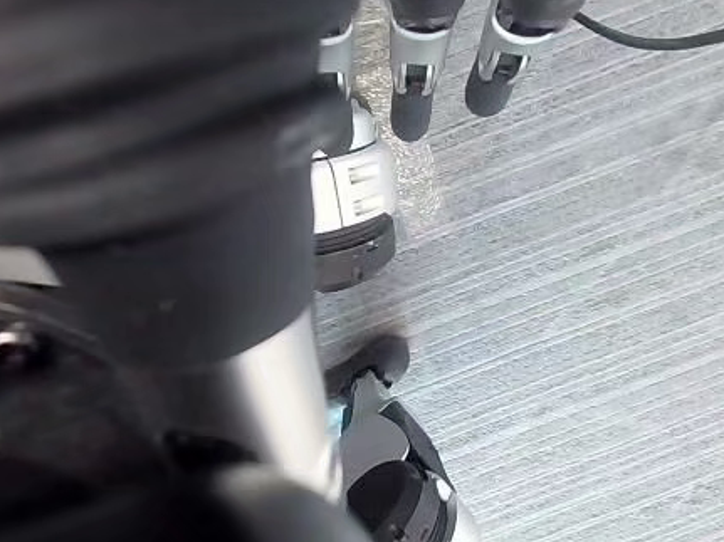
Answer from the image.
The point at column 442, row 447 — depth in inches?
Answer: 27.7
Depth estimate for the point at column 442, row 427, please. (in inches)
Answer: 27.4
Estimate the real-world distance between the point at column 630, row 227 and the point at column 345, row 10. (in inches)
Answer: 27.1
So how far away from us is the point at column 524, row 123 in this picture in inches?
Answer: 23.9
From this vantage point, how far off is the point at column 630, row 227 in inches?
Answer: 25.8
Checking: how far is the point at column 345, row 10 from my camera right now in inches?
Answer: 2.4
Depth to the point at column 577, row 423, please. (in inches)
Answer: 28.4
